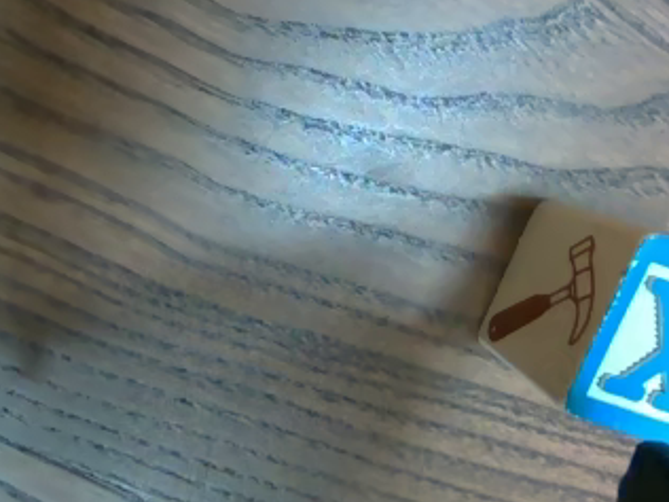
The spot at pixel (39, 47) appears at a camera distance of 0.108 m.
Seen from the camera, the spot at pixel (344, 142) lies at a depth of 0.125 m.
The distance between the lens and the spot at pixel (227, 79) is 0.117 m.
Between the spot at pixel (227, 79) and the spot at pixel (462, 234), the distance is 0.053 m.
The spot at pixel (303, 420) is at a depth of 0.135 m.
